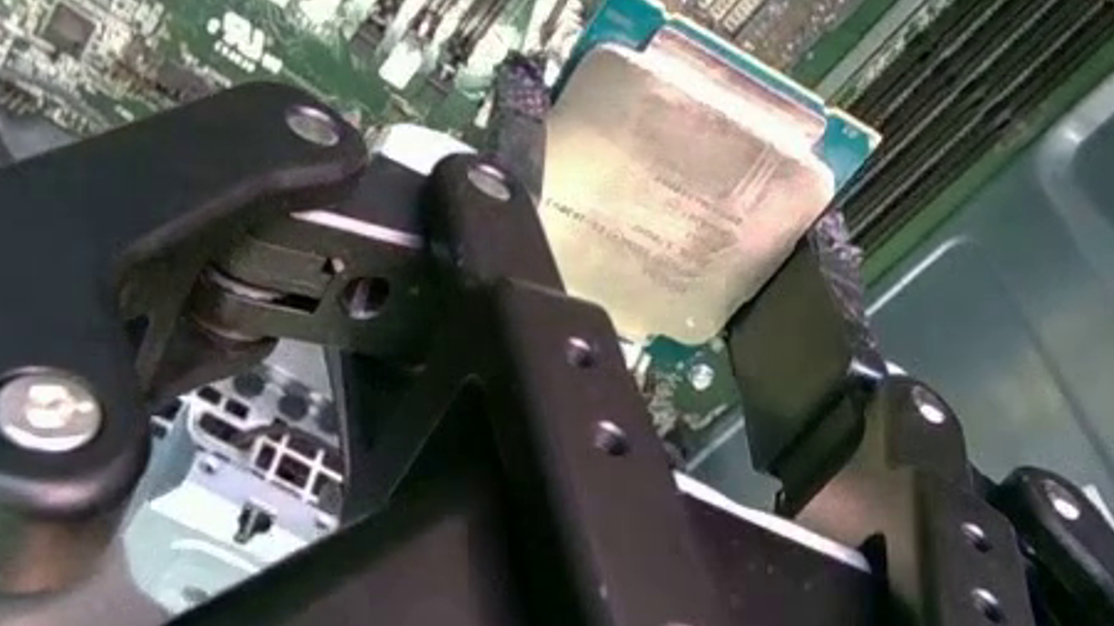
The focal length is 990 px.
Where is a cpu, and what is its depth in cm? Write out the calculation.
Location: (699, 157)
Endpoints: (547, 108), (785, 254)
Apparent span = √((785 − 547)² + (254 − 108)²) = 279 px
Physical span ≈ 4.2 cm
Distance from the camera = focal length × physical span / apparent span = 990 × 4.2 / 279 = 14.9 cm
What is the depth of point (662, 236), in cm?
14.7
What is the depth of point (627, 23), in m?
0.135
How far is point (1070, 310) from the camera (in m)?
0.225
